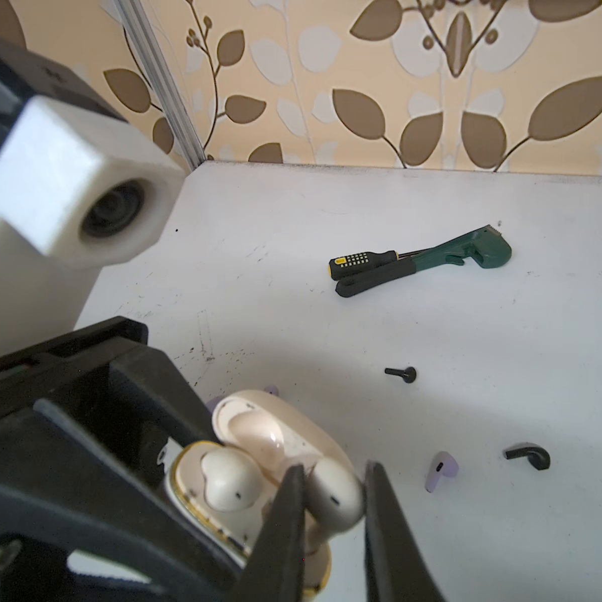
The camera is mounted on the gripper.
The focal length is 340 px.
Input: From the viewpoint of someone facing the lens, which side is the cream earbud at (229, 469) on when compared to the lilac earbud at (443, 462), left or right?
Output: right
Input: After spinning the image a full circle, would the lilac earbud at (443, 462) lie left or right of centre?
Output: right
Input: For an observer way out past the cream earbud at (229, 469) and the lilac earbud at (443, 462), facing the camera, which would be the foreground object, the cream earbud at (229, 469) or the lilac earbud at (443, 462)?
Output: the lilac earbud
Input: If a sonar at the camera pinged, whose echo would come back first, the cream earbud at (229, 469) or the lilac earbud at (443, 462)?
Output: the cream earbud
